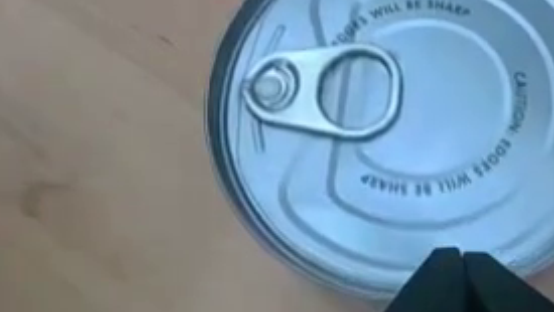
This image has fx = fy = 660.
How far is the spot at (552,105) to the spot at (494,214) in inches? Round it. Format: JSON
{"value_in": 1}
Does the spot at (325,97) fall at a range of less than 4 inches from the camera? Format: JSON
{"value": false}
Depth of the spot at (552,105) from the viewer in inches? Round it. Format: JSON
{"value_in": 5}
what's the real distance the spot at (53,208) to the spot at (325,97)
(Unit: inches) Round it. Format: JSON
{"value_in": 3}
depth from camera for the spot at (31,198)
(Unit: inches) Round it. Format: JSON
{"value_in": 7}
